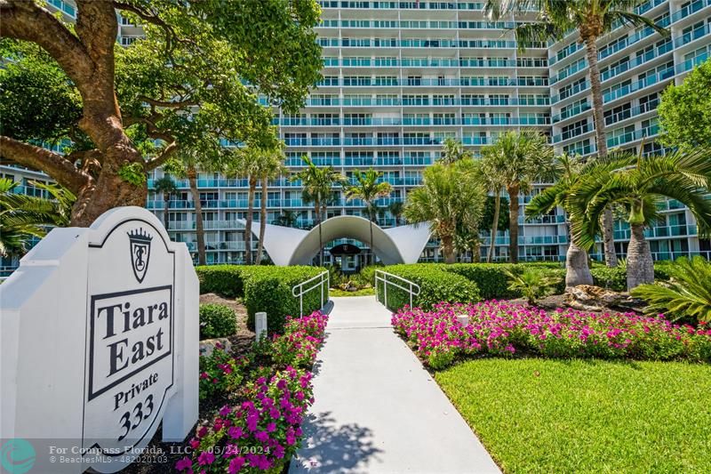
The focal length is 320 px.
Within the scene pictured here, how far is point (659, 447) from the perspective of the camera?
329 centimetres

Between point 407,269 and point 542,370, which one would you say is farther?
point 407,269

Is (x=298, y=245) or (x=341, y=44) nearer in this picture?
(x=298, y=245)

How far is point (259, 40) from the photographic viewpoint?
15.2 ft

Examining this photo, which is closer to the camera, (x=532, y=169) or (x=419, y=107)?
(x=532, y=169)

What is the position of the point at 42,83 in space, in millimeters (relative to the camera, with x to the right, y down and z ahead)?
(-6180, -3033, 6328)

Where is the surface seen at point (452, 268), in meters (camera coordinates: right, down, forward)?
(3.97, 1.27, 13.07)

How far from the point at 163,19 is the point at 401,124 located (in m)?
32.1

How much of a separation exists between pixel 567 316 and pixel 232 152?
878 cm

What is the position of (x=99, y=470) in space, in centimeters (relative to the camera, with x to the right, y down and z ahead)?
(-169, 155, 212)

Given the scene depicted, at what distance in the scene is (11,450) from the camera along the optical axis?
58.1 inches

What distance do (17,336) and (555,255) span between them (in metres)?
42.0

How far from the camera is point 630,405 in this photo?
412 centimetres

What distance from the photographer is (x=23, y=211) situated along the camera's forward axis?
26.5 ft

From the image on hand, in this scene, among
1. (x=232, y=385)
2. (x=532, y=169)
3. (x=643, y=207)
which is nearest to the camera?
(x=232, y=385)

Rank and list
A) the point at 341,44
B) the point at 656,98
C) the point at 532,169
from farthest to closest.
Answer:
the point at 341,44
the point at 656,98
the point at 532,169

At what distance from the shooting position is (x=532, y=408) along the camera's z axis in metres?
4.04

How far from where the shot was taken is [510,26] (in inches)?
1547

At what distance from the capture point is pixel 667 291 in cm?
697

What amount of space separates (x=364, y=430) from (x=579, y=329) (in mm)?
4905

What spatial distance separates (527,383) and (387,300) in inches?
285

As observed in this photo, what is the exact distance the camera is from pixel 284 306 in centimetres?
739

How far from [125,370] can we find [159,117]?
6472mm
